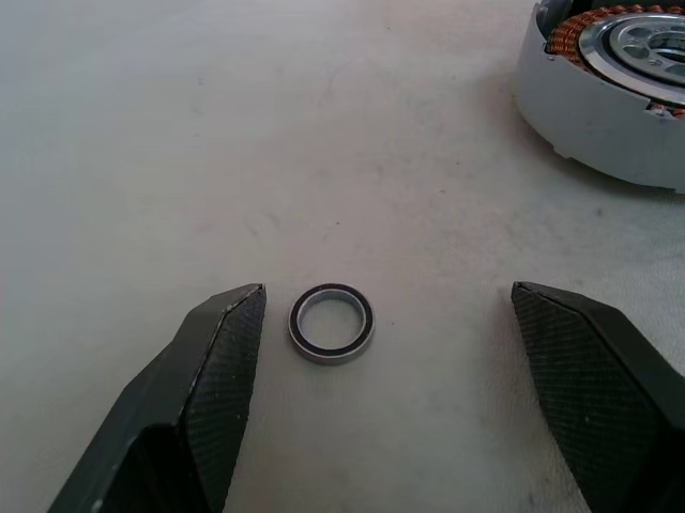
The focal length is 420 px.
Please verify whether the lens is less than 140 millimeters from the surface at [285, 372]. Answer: yes
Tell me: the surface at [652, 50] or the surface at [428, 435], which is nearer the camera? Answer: the surface at [428, 435]
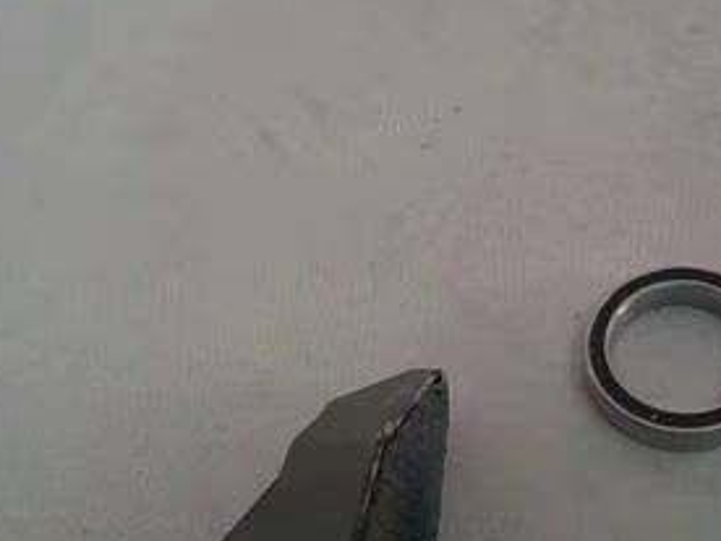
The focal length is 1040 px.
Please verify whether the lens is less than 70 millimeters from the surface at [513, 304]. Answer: no
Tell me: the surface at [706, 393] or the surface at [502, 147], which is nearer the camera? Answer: the surface at [706, 393]
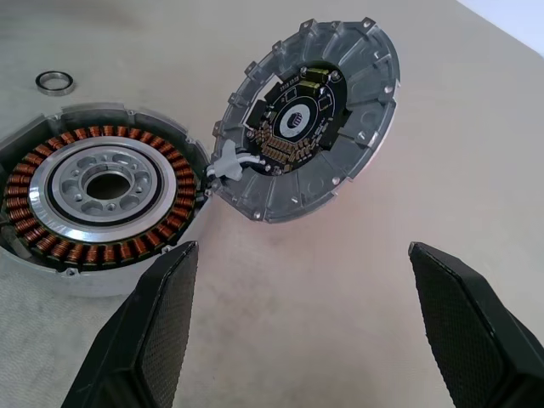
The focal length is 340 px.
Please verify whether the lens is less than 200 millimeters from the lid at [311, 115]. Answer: yes
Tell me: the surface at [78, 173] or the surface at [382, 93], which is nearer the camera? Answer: the surface at [382, 93]
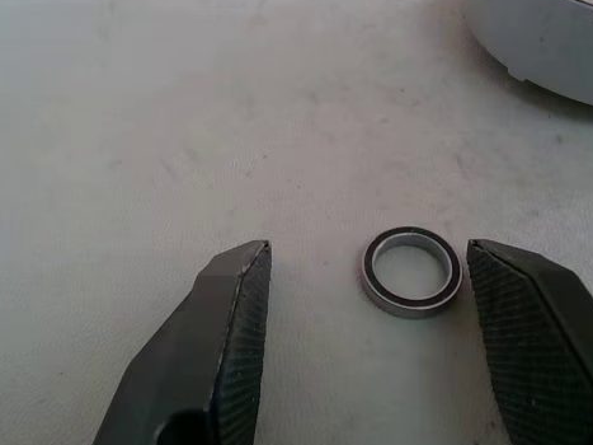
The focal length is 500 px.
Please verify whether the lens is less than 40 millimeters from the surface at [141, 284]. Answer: no
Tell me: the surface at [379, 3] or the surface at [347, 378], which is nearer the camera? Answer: the surface at [347, 378]
